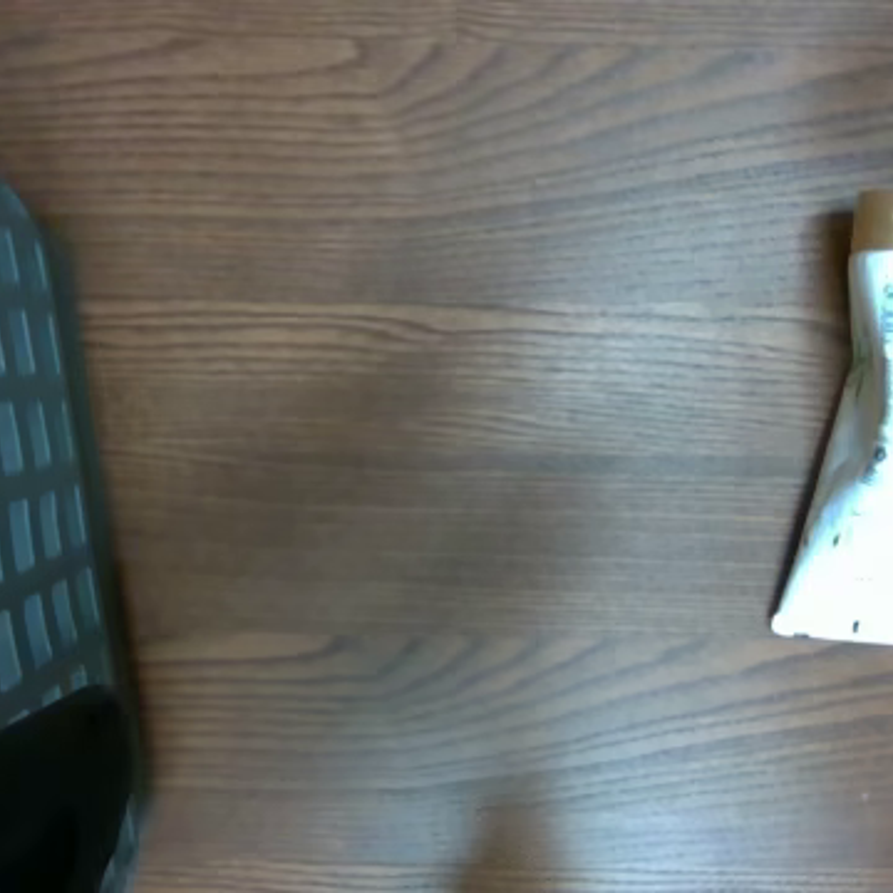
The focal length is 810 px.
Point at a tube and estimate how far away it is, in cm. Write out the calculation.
Pixel: (859, 591)
Edges: (852, 642), (892, 192)
Apparent size = sqrt((892 - 852)**2 + (642 - 192)**2) = 452 px
Real size ~ 20.5 cm
Depth = focal length * real size / apparent size = 810 * 20.5 / 452 = 36.7 cm
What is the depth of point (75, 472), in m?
0.356
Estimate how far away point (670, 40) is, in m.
0.378
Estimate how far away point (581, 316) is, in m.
0.388
